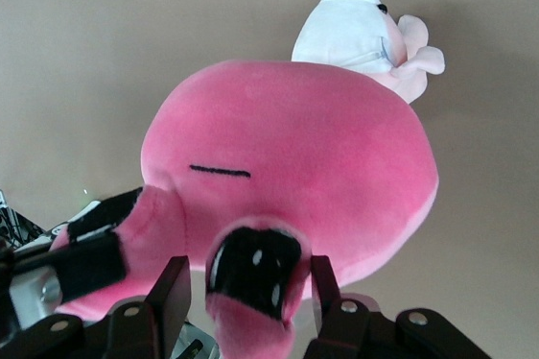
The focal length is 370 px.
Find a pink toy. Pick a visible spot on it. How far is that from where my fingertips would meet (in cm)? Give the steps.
Where the fingertips would meet: at (249, 273), depth: about 16.4 cm
Pink toy: at (278, 162), depth: about 17.7 cm
Ahead = object depth - fingertip depth = 17.7 - 16.4 = 1.3 cm
Right of the fingertips: about 1.3 cm
Down from the fingertips: about -4.8 cm
Total distance = sqrt(ahead^2 + right^2 + down^2) = sqrt(1.3^2 + 1.3^2 + (-4.8)^2) = 5.1 cm
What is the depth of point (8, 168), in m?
1.203
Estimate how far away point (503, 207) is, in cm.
44.1
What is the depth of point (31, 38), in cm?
86.4
